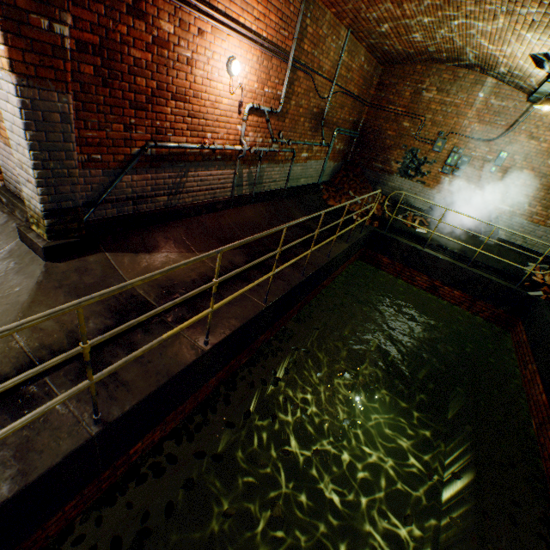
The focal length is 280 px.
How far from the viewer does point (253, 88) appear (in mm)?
5035

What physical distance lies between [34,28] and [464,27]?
24.0ft

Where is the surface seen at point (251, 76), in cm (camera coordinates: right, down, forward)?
(-42, -350, 486)

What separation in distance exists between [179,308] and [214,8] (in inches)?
163

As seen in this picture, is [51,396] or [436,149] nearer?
[51,396]

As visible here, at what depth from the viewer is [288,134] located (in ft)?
21.8

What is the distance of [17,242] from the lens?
345 centimetres

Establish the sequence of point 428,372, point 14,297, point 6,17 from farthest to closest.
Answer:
point 428,372
point 14,297
point 6,17

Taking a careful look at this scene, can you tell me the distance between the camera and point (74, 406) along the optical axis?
2.39m

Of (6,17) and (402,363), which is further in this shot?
(402,363)

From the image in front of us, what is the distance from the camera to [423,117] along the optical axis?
9070mm

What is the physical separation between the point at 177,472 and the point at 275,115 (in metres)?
7.03

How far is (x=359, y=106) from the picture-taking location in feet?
30.7

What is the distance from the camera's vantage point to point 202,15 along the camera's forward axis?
363cm

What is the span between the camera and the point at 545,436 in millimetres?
4691

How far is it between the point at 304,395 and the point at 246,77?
8299 millimetres

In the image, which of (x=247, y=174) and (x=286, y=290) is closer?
(x=286, y=290)

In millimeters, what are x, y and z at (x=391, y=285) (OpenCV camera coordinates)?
(3913, 361, 9242)

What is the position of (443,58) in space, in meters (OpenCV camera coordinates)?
(4.74, -6.12, 7.76)

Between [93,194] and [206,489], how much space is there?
6079mm

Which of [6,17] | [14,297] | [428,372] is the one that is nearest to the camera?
[6,17]

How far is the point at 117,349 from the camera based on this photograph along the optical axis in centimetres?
297

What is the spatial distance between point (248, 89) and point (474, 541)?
289 inches
